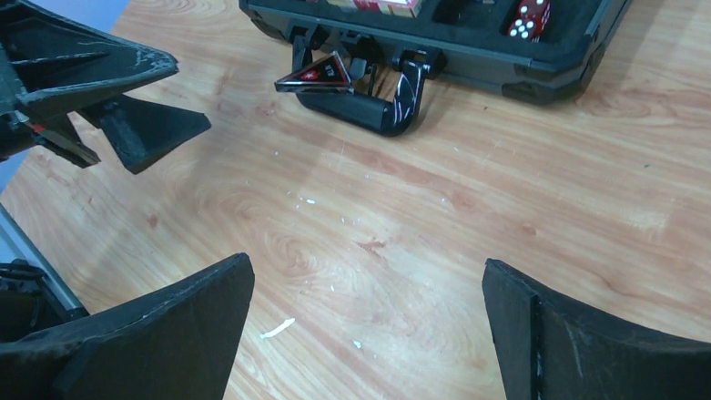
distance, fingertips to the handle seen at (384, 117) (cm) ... 17.8
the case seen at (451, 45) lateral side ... right
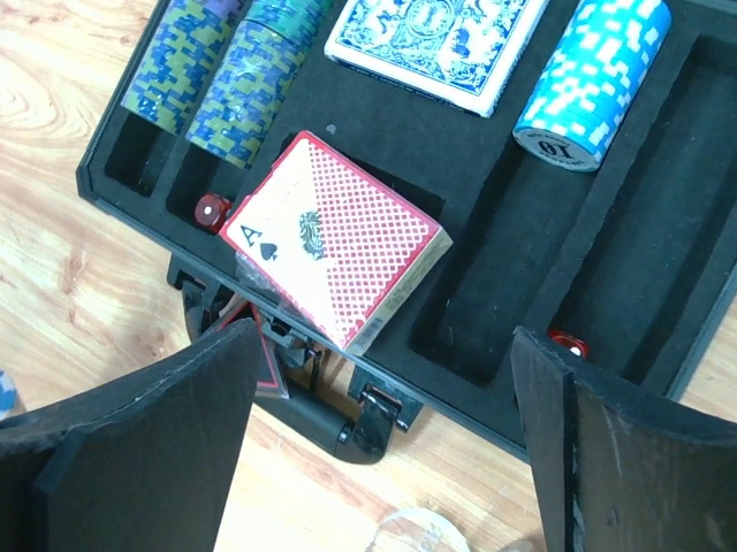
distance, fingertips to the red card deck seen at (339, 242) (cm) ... 7.6
